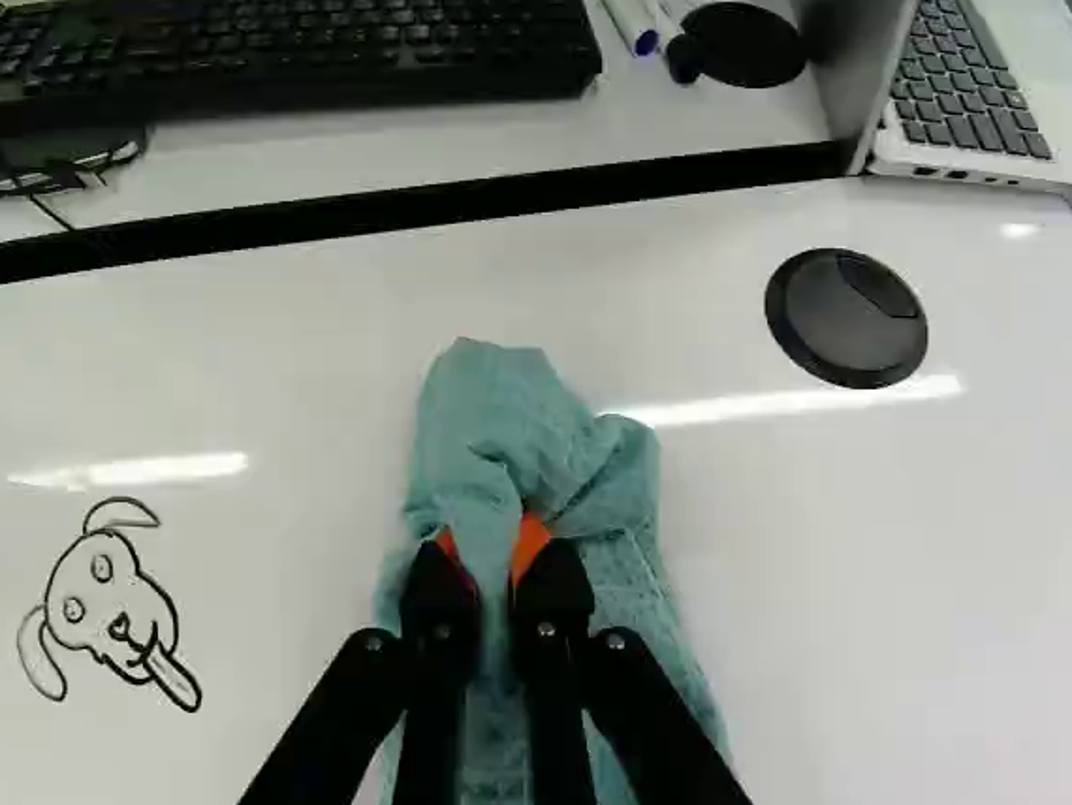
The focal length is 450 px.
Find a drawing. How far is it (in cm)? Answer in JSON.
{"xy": [113, 612], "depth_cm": 20.7}
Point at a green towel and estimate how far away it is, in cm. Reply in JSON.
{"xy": [504, 426], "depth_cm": 16.4}
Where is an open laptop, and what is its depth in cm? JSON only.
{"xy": [977, 78], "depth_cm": 28.1}
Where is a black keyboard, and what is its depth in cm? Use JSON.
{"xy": [268, 42], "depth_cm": 26.7}
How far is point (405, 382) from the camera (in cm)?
23.9
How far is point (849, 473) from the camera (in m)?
0.225
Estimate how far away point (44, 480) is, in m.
0.224
